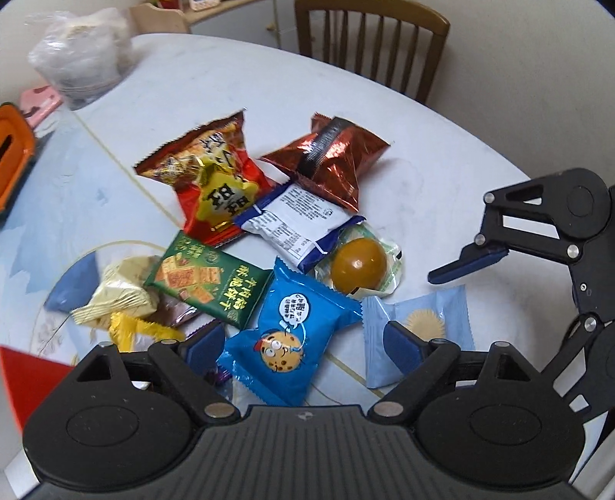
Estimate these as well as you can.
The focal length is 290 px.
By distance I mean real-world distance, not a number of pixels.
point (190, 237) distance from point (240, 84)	26 centimeters.
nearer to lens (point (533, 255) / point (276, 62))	Point (533, 255).
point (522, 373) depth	6 centimeters.
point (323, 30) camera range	68 centimeters.
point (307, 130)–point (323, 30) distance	69 centimeters.
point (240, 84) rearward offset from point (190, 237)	13 centimeters.
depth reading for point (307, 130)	28 centimeters.
